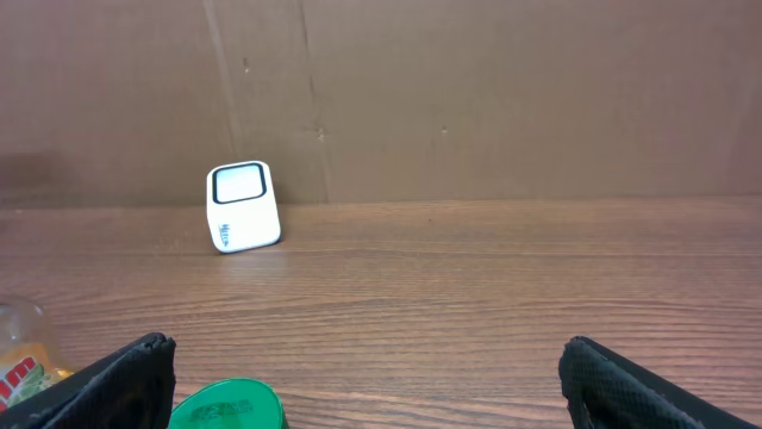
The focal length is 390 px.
Q1. In this image, is the bottle seen at (32, 368) less than 32 cm from the tips of the fingers? Return a boolean.
A1. true

Q2. What's the approach-axis offset to the green lid seen at (236, 404) from the fingertips? Reply in plain English.
A2. Roughly 7.3 cm ahead of the tips.

Q3. What's the horizontal offset of the green lid seen at (236, 404) from the tool tip in this view? Reply in plain English.
A3. It comes to 7.7 cm left.

